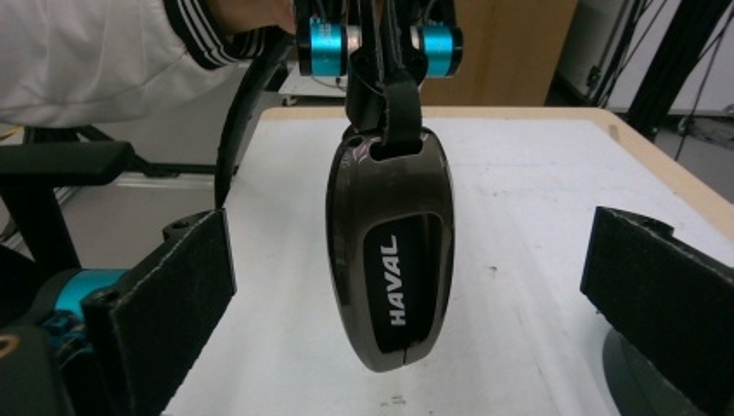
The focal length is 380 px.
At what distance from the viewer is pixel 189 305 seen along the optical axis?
0.243ft

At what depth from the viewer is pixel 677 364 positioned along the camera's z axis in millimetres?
71

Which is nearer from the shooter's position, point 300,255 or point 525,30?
point 300,255

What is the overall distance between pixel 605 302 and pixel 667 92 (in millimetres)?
1459

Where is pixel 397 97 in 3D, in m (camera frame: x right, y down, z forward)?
(0.008, -0.029, 0.099)

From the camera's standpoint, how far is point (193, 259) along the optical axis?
0.076 meters

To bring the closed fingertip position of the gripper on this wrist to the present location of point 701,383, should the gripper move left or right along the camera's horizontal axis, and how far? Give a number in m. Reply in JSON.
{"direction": "right", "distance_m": 0.051}

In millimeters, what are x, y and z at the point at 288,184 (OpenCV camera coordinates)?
(-89, -26, 429)

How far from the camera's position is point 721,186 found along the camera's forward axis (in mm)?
1628

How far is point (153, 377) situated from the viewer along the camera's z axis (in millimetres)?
62

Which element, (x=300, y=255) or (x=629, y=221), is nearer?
(x=629, y=221)

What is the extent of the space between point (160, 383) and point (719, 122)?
2.943m

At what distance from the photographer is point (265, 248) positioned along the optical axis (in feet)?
1.136

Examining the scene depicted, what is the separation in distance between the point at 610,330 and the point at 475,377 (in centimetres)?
11.5

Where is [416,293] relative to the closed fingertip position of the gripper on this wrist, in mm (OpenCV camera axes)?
(7, 21, 10)

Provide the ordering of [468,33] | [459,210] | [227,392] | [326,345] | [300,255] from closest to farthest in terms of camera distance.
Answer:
[227,392]
[326,345]
[300,255]
[459,210]
[468,33]

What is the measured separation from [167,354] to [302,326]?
0.224m

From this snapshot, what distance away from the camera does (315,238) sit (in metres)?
0.358

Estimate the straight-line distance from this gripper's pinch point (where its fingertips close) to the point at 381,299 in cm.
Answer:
2.4

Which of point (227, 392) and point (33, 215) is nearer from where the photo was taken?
point (227, 392)

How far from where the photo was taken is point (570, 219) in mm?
385

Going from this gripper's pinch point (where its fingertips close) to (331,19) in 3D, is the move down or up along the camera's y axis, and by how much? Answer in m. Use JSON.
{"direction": "up", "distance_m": 0.063}

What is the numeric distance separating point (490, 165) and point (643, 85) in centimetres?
114.3

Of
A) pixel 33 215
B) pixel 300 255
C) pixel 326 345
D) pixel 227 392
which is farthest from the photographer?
pixel 33 215

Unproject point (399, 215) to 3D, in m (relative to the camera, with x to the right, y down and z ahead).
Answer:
(0.009, 0.002, 0.105)

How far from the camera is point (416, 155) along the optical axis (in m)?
0.106

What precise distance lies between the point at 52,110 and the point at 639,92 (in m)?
1.534
